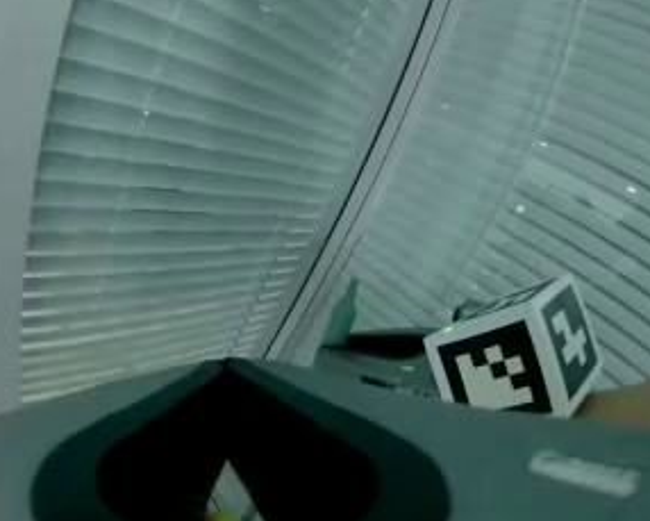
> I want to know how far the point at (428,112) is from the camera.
roughly 0.448 m
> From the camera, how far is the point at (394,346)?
roughly 0.308 m
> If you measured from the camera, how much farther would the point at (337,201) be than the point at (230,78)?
roughly 0.227 m
